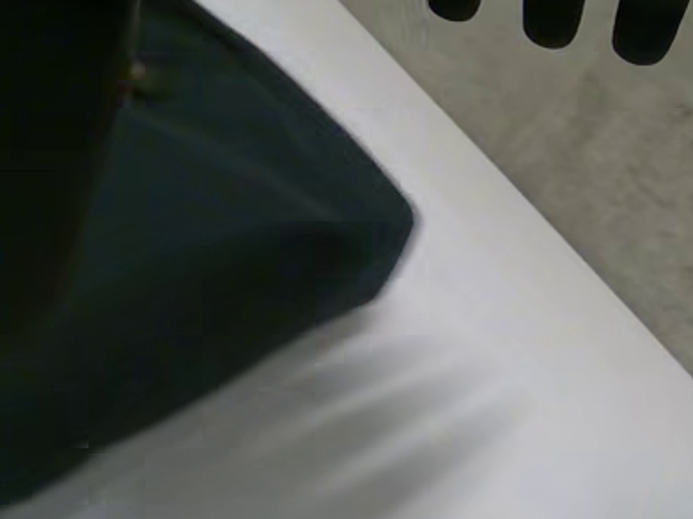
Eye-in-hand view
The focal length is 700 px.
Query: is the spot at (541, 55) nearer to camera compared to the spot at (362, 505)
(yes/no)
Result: no
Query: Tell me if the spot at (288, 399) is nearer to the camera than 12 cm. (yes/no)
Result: no
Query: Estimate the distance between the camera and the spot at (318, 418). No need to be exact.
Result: 27 cm
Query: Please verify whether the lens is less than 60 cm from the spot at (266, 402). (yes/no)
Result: yes
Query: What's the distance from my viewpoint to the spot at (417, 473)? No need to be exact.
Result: 27 cm
